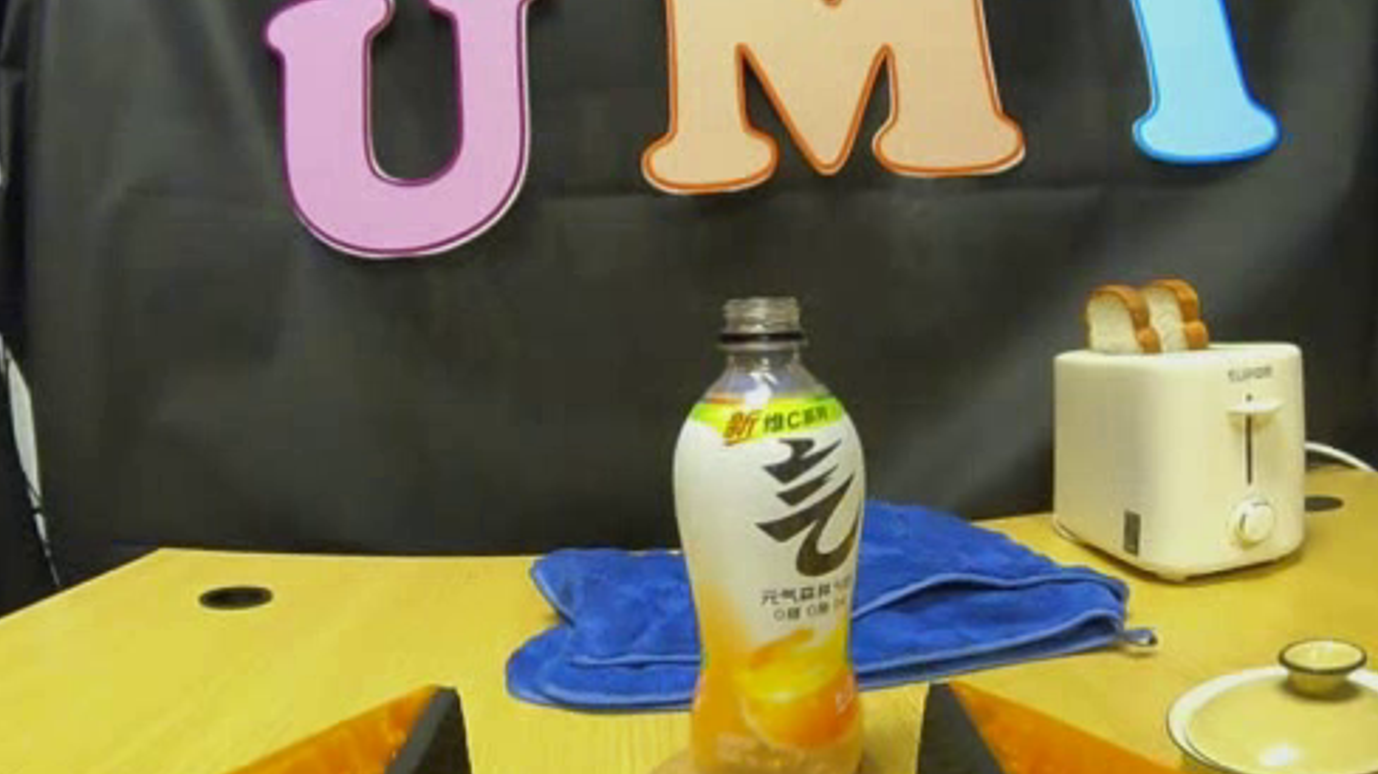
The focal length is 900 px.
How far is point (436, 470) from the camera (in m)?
0.760
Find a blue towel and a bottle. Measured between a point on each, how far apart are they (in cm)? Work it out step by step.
Blue towel: at (969, 605), depth: about 43.6 cm
Bottle: at (769, 450), depth: about 25.8 cm
Offset in the image plane: about 17.9 cm
Depth offset = 43.6 - 25.8 = 17.8 cm
Distance = sqrt(offset in the image plane^2 + depth offset^2) = sqrt(17.9^2 + 17.8^2) = 25.2 cm
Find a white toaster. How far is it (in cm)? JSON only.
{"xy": [1170, 422], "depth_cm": 50.7}
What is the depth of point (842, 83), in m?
0.779
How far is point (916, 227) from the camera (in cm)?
78.7
